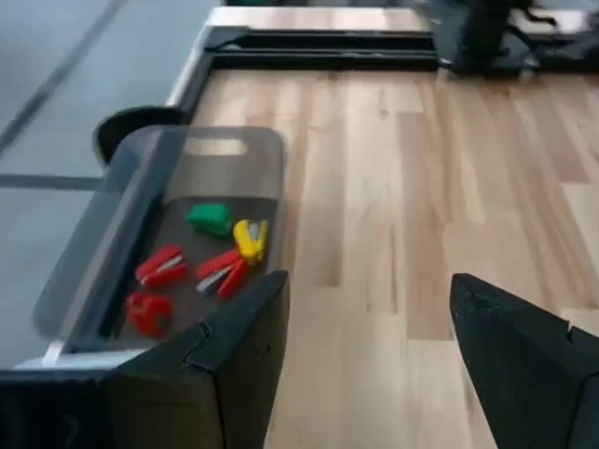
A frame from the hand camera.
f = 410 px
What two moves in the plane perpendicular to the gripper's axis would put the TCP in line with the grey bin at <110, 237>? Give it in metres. 0.196 m to the left and 0.064 m down
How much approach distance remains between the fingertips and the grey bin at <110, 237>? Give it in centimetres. 20.8 cm
